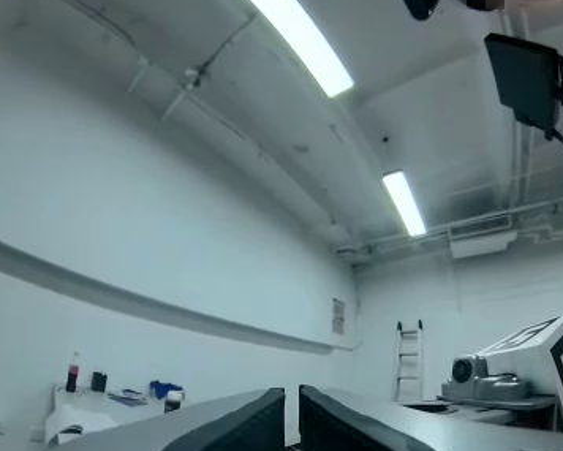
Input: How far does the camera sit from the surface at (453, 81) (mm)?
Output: Estimated at 1847 mm.
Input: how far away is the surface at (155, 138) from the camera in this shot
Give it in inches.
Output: Around 81.2 in.
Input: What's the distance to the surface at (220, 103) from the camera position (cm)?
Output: Somewhere near 220.0 cm.
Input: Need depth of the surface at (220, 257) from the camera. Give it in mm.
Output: Roughly 2241 mm.
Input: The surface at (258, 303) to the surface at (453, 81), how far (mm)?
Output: approx 2909 mm
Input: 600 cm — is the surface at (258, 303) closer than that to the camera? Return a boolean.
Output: true
